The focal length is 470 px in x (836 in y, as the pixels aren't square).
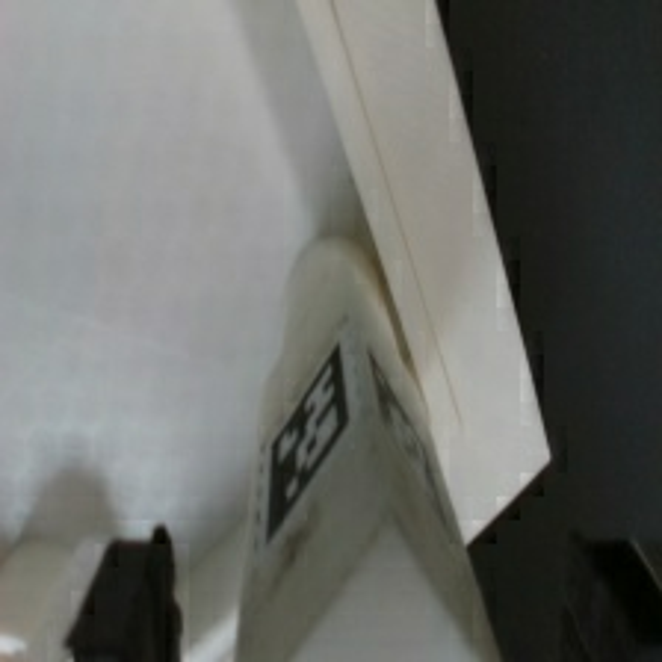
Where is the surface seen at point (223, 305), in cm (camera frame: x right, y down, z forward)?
(-3.7, -0.4, 15.3)

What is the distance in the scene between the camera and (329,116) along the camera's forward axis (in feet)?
0.469

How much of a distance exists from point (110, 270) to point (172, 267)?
0.019m

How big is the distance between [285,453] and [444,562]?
0.037 m

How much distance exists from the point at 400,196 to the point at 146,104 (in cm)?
7.6

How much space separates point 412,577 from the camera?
63 mm

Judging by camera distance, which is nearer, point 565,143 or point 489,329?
point 489,329

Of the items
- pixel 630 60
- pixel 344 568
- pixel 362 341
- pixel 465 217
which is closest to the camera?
pixel 344 568

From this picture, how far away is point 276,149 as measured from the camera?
0.143 metres

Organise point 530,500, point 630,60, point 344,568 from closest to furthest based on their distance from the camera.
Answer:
point 344,568
point 630,60
point 530,500

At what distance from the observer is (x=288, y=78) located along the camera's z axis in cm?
13.9

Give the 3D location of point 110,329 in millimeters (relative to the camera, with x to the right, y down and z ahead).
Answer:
(-73, 1, 151)

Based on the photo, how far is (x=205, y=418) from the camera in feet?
0.526

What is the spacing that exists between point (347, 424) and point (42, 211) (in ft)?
0.367

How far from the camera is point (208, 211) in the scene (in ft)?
0.478

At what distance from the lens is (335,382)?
0.311 ft

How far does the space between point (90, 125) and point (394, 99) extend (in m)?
0.089

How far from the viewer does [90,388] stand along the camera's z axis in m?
0.155

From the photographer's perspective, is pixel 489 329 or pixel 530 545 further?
pixel 530 545

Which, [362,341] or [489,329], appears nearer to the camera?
[362,341]

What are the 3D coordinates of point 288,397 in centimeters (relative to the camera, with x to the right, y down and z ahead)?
(-1.1, 1.0, 11.1)

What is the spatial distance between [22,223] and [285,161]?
0.080m

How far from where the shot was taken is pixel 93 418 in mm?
157
